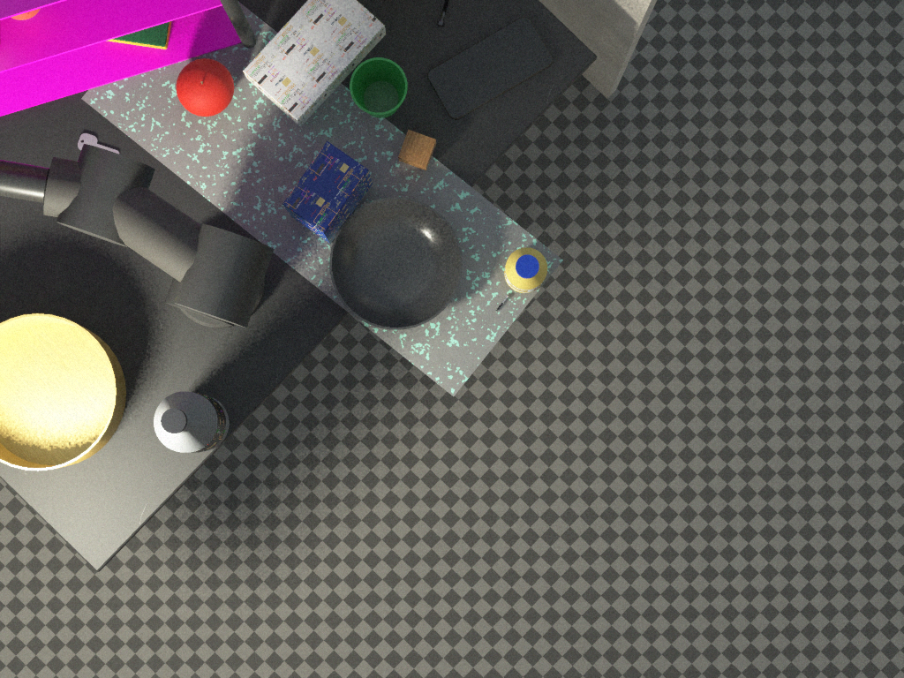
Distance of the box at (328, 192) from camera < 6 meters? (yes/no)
yes
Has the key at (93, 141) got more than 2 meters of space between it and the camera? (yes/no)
yes
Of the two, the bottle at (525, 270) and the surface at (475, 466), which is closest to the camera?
bottle at (525, 270)
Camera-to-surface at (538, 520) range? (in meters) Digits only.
3.81
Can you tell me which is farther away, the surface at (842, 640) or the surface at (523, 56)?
surface at (842, 640)
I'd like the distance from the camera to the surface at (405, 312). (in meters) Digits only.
3.11
